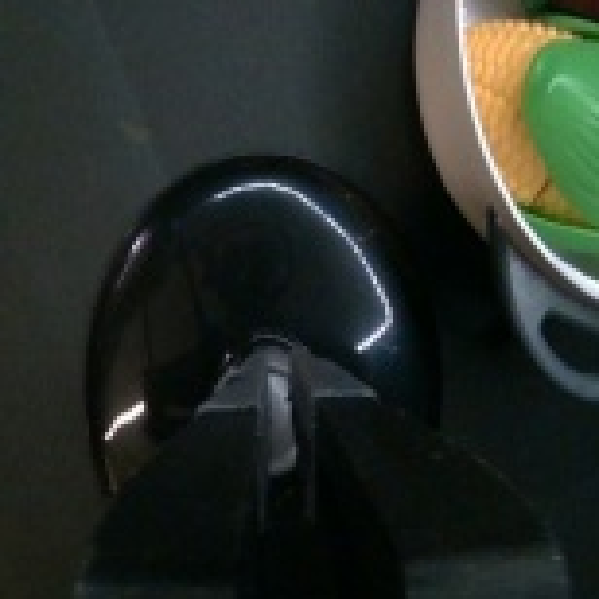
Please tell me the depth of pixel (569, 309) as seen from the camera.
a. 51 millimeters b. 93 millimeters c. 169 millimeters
c.
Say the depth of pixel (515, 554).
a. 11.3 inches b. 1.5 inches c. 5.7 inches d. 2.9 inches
d.
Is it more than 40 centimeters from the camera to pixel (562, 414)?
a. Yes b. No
b.
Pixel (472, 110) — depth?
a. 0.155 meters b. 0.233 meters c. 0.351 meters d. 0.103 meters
a.
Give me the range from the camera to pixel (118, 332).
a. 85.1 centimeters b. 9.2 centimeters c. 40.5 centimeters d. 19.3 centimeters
d.
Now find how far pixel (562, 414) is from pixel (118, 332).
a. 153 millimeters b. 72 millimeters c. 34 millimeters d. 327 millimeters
a.
